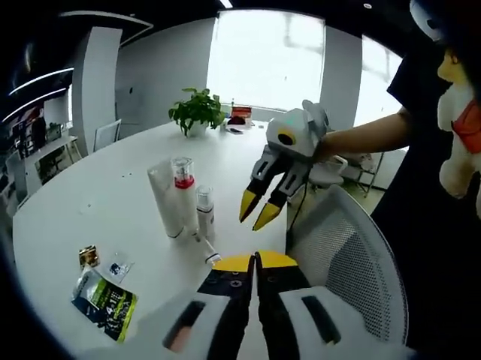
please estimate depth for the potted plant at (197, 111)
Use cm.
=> 90.1 cm
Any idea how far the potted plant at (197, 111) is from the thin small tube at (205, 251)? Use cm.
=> 85.8 cm
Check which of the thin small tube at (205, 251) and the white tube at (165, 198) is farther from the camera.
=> The thin small tube
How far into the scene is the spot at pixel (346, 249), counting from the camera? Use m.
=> 0.207 m
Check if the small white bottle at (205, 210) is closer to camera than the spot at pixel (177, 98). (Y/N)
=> Y
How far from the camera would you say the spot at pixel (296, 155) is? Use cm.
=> 23.1 cm
